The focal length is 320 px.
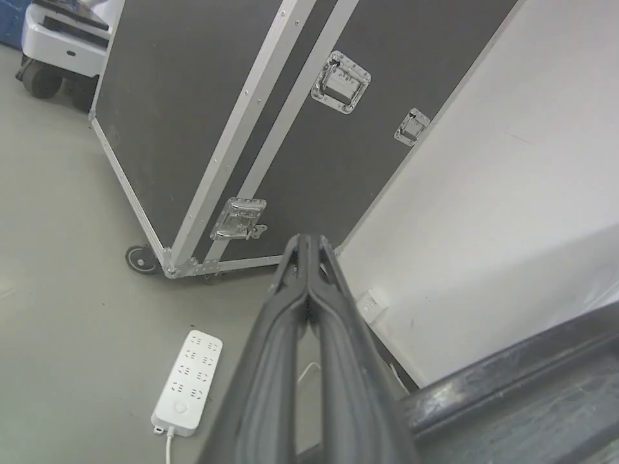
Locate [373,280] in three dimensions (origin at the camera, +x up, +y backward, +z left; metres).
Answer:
(-0.193, -1.245, -0.251)

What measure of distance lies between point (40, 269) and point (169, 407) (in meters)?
0.504

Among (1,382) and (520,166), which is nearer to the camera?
(1,382)

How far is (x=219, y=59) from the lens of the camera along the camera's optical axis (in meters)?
0.715

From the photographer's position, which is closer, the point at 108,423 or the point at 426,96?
the point at 108,423

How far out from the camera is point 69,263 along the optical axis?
862 millimetres

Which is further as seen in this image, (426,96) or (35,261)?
(426,96)

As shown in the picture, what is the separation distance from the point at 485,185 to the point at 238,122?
815 millimetres

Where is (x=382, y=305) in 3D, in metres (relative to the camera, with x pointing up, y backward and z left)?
(-0.280, -1.204, -0.277)

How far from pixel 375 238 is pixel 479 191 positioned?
1.360 ft

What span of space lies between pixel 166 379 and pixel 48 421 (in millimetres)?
227

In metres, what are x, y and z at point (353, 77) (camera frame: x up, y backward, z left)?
(0.388, -0.780, -0.109)

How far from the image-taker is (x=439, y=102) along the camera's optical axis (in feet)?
3.571

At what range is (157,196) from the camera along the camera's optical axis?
35.26 inches

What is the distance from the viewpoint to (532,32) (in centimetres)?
94.9

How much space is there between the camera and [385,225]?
1.243 metres

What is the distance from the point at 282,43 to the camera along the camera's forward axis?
24.08 inches

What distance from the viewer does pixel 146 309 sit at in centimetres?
87.2

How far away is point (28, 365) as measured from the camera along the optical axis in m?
0.620

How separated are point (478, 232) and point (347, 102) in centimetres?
59.4

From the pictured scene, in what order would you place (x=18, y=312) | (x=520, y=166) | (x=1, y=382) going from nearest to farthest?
(x=1, y=382) < (x=18, y=312) < (x=520, y=166)

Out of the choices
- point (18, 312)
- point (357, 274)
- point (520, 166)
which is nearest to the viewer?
point (18, 312)

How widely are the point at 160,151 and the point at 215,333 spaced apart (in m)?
0.546
